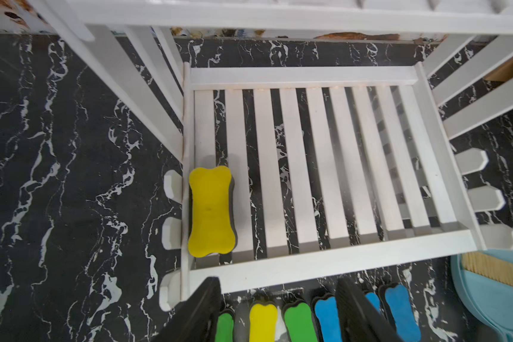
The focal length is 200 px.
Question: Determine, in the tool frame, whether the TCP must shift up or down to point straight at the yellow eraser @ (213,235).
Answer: down

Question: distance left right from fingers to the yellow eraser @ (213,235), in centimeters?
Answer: 5.4 cm to the left

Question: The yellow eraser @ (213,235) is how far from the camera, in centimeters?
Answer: ~16.4 cm

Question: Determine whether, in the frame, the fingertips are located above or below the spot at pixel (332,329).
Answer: above

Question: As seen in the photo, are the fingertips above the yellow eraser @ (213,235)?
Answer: no

